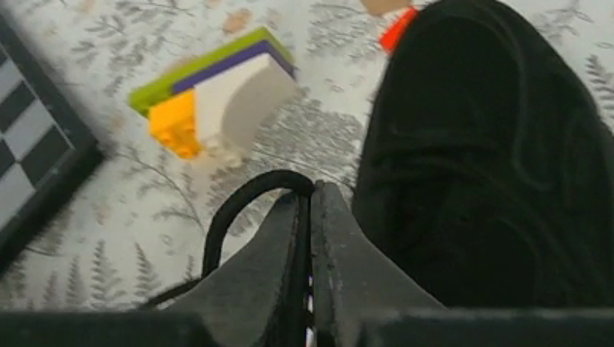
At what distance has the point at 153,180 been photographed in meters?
0.399

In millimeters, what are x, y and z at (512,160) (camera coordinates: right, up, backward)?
(69, 5, -220)

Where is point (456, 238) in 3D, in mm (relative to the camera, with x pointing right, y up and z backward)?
(46, -20, -206)

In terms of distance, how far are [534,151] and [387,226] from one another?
5.6cm

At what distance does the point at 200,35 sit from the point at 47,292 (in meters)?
0.187

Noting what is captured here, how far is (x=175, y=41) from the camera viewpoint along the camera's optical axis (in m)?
0.447

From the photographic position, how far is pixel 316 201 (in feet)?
0.435

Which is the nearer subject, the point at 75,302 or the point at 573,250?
the point at 573,250

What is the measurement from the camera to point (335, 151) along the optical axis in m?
0.341

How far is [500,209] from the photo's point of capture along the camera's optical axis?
0.211 metres

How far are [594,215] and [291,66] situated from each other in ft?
0.664

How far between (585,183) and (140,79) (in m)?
0.313

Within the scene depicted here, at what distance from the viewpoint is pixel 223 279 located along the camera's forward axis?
0.092m

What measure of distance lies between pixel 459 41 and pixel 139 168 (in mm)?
230

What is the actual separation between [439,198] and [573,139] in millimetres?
55

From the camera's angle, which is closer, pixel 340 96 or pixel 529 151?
pixel 529 151

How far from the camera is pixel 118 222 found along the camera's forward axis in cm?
39.6

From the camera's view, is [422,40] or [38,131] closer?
[422,40]

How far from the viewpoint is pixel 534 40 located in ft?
0.804

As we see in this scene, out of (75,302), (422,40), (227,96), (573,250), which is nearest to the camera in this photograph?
(573,250)

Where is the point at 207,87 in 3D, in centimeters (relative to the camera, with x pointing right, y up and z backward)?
(-5.4, 4.8, -36.1)

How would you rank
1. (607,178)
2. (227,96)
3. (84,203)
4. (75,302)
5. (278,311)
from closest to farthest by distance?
(278,311)
(607,178)
(227,96)
(75,302)
(84,203)

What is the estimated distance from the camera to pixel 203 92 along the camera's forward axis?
0.360 meters
